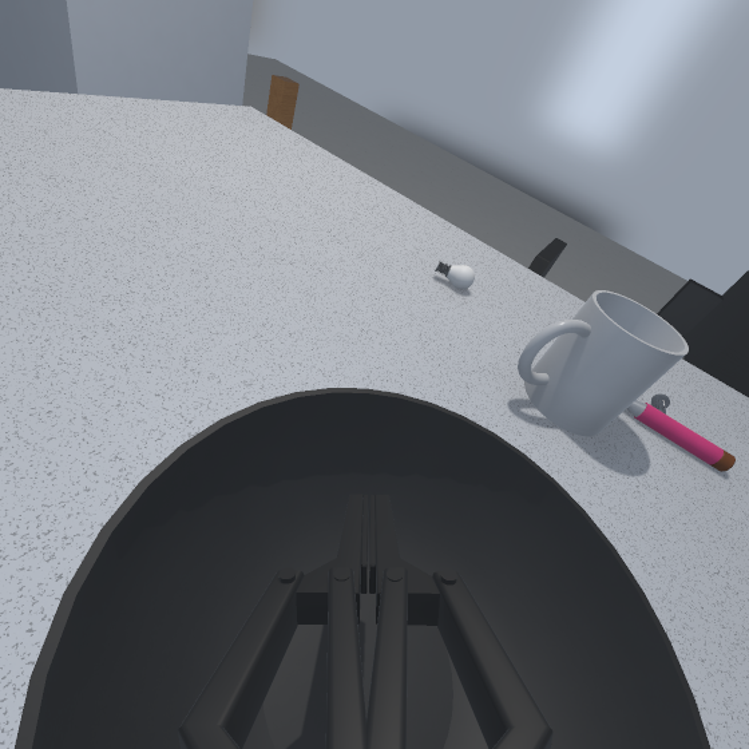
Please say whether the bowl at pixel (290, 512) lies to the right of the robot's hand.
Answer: no
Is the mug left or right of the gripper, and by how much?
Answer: For the mug: 16.4 centimetres right.
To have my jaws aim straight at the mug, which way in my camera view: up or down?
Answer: Nudge it up.
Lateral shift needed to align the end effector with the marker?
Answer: Roughly 27.5 centimetres right for the marker.
